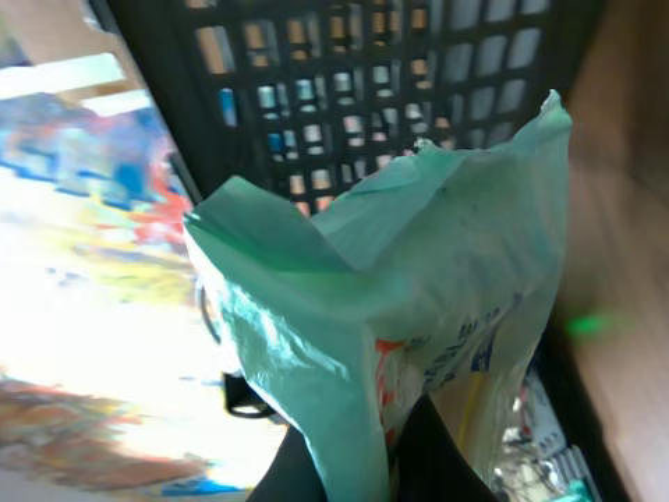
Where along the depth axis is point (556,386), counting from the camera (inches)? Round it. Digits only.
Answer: 16
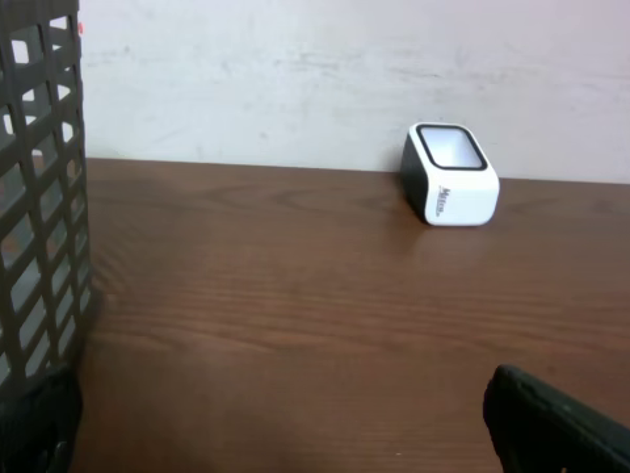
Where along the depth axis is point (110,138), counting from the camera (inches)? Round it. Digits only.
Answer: 23
